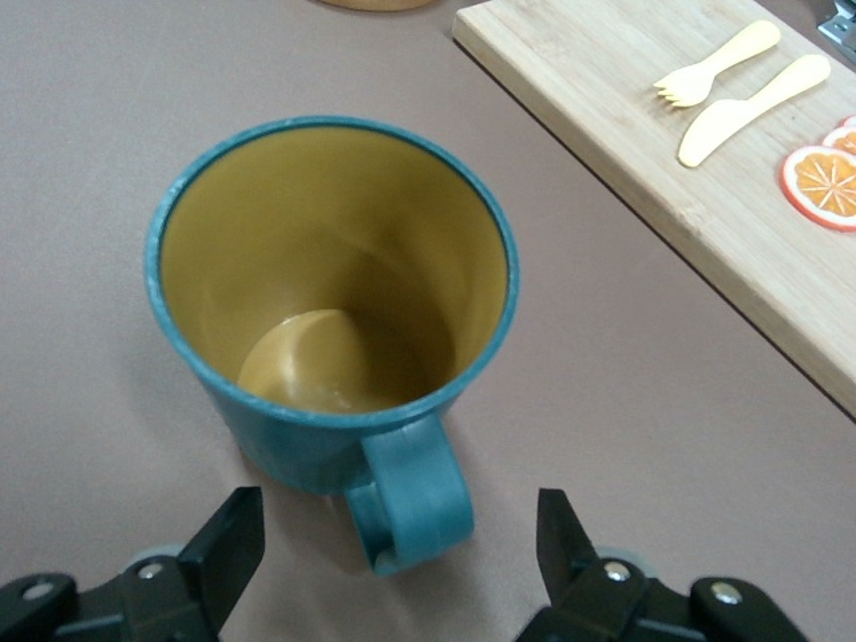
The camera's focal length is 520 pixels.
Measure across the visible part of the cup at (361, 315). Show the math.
Real size ≈ 9.1 cm
Edges: (241, 134), (456, 457)
Apparent size = sqrt((456 - 241)^2 + (457 - 134)^2) = 388 px
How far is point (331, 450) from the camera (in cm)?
12.1
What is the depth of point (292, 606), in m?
0.163
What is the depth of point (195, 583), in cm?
11.3
